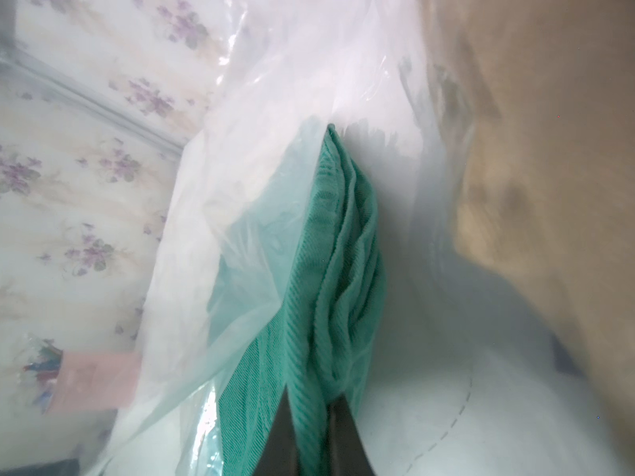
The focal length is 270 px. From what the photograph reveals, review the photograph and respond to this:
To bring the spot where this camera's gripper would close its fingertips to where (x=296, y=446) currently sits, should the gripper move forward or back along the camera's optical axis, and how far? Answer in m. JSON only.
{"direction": "back", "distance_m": 0.028}

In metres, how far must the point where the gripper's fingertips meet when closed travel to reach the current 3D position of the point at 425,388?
0.092

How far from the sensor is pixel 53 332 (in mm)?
525

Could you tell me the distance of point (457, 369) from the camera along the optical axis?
14.9 centimetres

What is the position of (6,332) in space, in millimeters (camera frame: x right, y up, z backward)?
(-577, -163, -480)

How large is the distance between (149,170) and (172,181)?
59 millimetres

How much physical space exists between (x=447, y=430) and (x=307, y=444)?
113mm

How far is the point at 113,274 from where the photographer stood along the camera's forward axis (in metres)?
0.612

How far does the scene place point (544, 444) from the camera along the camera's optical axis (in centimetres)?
12.1

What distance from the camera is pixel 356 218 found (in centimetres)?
14.5

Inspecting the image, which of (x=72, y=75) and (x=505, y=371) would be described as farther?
(x=72, y=75)

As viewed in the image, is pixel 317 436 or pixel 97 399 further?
pixel 97 399

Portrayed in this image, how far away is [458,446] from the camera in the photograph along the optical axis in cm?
14.0

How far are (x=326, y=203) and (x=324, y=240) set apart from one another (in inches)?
1.05

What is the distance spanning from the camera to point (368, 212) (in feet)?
0.475

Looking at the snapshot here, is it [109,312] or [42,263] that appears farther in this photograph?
[109,312]

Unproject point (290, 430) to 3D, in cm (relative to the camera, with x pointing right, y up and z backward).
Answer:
(-0.7, -4.7, -7.0)

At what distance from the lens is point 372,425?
0.554 feet

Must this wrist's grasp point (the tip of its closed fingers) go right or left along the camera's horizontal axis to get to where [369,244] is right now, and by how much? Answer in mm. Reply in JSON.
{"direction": "right", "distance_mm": 29}

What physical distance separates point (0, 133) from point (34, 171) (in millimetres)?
79

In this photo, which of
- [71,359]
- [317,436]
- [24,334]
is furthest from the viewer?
[24,334]

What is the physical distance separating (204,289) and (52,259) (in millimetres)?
418

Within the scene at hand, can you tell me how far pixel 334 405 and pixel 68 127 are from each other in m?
0.822

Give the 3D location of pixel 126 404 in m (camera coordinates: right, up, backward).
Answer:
(-0.343, -0.277, -0.470)

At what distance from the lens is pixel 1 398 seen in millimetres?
465

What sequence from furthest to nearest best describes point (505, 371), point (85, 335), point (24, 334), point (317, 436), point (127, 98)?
point (127, 98) > point (85, 335) > point (24, 334) > point (505, 371) > point (317, 436)

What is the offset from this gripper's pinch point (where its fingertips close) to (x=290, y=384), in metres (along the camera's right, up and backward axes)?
(-0.006, 0.010, 0.016)
